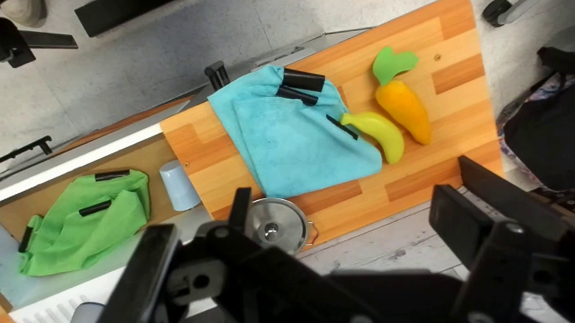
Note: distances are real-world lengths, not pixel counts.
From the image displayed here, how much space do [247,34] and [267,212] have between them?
626 mm

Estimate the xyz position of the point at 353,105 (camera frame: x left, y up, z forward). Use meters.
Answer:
(-0.078, 0.069, 0.395)

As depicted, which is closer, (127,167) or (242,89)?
(242,89)

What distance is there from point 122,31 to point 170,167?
59.7 centimetres

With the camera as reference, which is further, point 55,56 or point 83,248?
point 55,56

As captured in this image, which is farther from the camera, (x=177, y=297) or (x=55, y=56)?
(x=55, y=56)

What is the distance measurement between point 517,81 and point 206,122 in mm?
975

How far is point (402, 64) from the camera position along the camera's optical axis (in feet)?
1.226

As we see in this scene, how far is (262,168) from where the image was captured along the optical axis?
1.299 ft

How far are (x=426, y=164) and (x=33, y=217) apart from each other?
1.936ft

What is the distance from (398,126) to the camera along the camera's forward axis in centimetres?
40.3

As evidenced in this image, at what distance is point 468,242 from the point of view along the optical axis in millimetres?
130

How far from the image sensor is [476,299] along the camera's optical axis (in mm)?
74

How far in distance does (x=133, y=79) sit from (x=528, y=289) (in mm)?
980

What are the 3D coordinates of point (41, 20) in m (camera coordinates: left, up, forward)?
(0.632, 0.366, 0.845)

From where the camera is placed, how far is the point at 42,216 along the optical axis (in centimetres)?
52.1

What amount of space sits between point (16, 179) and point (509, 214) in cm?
60.6

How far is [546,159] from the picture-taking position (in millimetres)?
870

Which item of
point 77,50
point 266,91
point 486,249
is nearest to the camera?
point 486,249

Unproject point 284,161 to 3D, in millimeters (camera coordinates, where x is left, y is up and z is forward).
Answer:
(5, 2, 395)

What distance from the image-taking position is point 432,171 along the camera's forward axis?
1.432 feet

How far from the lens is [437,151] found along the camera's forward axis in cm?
42.7

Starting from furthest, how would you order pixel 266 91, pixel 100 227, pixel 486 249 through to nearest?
pixel 100 227, pixel 266 91, pixel 486 249
